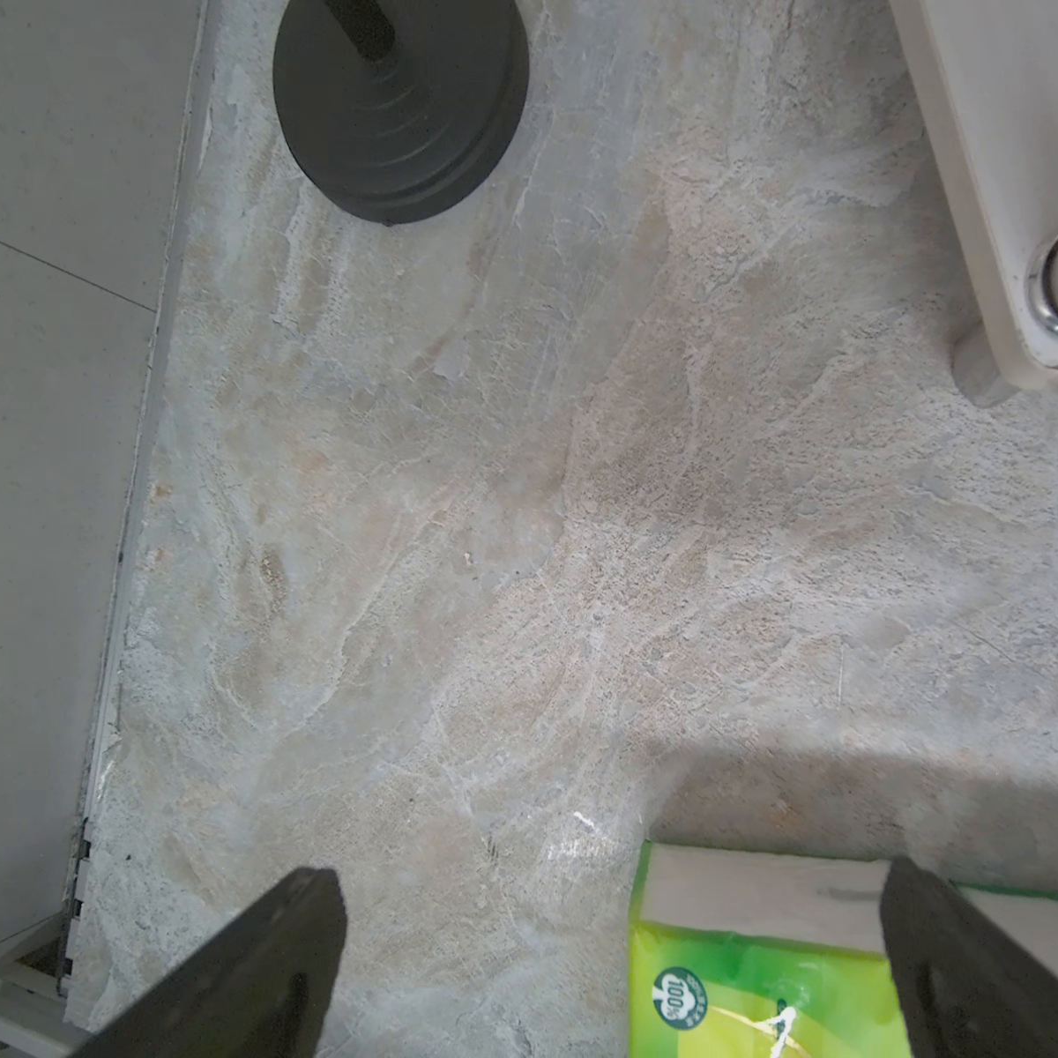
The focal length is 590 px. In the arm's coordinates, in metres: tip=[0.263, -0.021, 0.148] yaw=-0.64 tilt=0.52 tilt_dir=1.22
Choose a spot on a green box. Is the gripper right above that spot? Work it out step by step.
Green box: at (753, 962)
Where the gripper would land: (674, 699)
Offset right in the picture ≈ 0.026 m
Offset up in the picture ≈ -0.054 m
Picture right, in the arm's axes = (cos(yaw), sin(yaw)) = (cos(-0.64), sin(-0.64)) = (0.802, -0.597)
Picture up, in the arm's axes = (-sin(yaw), cos(yaw)) = (0.597, 0.802)
Move = offset right * picture right + offset up * picture up = 0.026 * (0.802, -0.597) + (-0.054) * (0.597, 0.802) = (-0.011, -0.059) m
New position = tip + move = (0.263, -0.021) + (-0.011, -0.059) = (0.252, -0.080) m
Distance to move = sqrt((-0.011)^2 + (-0.059)^2) = 0.060 m
Lined up (within 0.02 m)? 0.060 >= 0.02, so no
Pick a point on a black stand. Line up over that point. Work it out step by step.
Black stand: at (402, 110)
Where the gripper would land: (674, 699)
Offset right in the picture ≈ -0.107 m
Offset up in the picture ≈ 0.221 m
Picture right, in the arm's axes = (cos(yaw), sin(yaw)) = (cos(-0.64), sin(-0.64)) = (0.802, -0.597)
Picture up, in the arm's axes = (-sin(yaw), cos(yaw)) = (0.597, 0.802)
Move = offset right * picture right + offset up * picture up = -0.107 * (0.802, -0.597) + 0.221 * (0.597, 0.802) = (0.046, 0.241) m
New position = tip + move = (0.263, -0.021) + (0.046, 0.241) = (0.309, 0.220) m
Distance to move = sqrt(0.046^2 + 0.241^2) = 0.245 m
Lined up already (within 0.02 m)? 0.245 >= 0.02, so no
